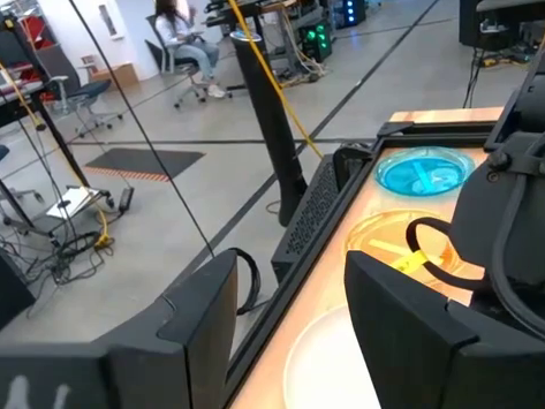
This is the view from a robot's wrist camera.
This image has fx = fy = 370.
1. Pixel column 69, row 141 — depth, in m?
4.80
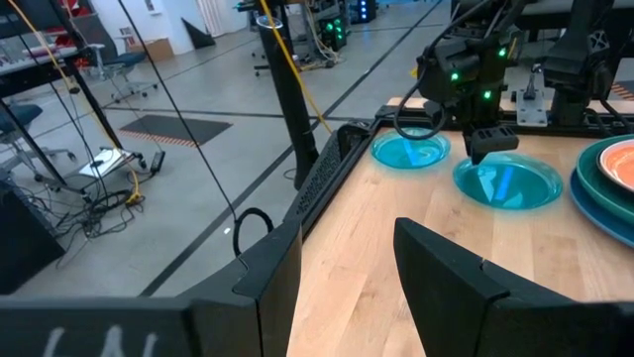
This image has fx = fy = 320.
2. Pixel column 409, row 27 — depth, in m?
5.53
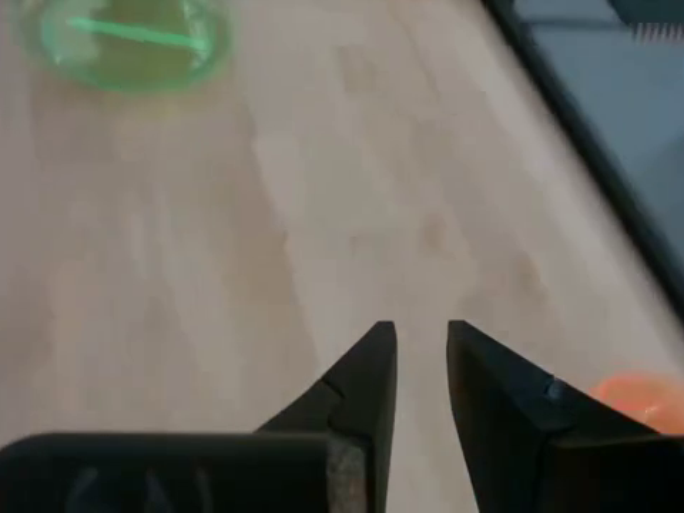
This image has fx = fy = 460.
3. Pixel column 118, row 156 — depth, in m?
0.32
